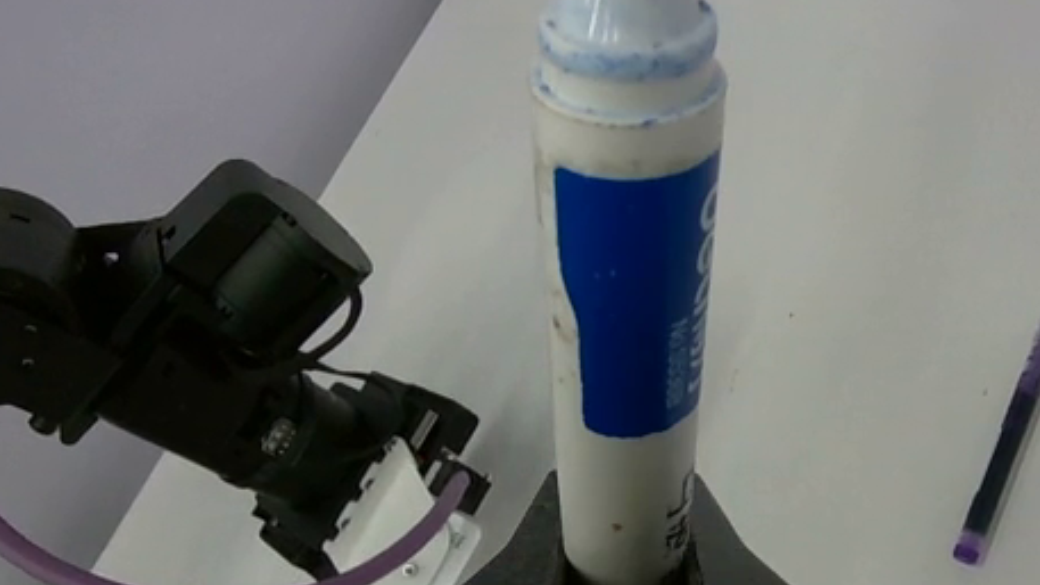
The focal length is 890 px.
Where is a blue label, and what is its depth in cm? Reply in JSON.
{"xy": [636, 237], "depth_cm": 6.7}
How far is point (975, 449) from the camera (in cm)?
37.6
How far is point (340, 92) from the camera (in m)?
0.895
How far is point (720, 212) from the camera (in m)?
0.530
